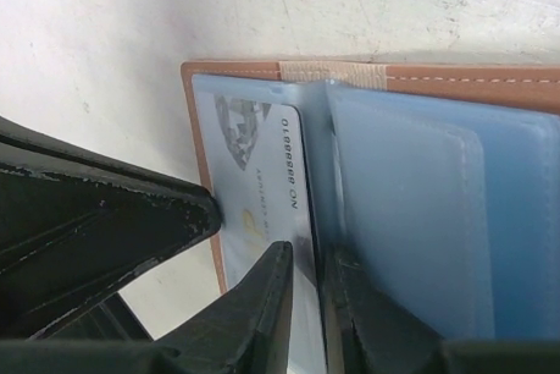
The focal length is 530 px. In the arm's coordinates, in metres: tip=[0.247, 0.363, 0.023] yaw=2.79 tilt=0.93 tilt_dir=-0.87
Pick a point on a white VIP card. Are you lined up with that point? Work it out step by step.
White VIP card: pixel (250, 130)
Going straight down, the gripper lands at: (306, 255)
Gap right in the picture ≈ -0.025 m
Gap up in the picture ≈ 0.030 m
Picture right, in the arm's axes = (cos(yaw), sin(yaw)) = (cos(2.79), sin(2.79)) = (-0.939, 0.344)
Picture up, in the arm's axes = (-sin(yaw), cos(yaw)) = (-0.344, -0.939)
Move = gap right × picture right + gap up × picture up = -0.025 × (-0.939, 0.344) + 0.030 × (-0.344, -0.939) = (0.013, -0.037) m
Goal = tip + move = (0.247, 0.363) + (0.013, -0.037) = (0.260, 0.326) m
Distance to move = √(0.013² + (-0.037)²) = 0.039 m
Lined up (within 0.02 m)? 0.039 ≥ 0.02, so no
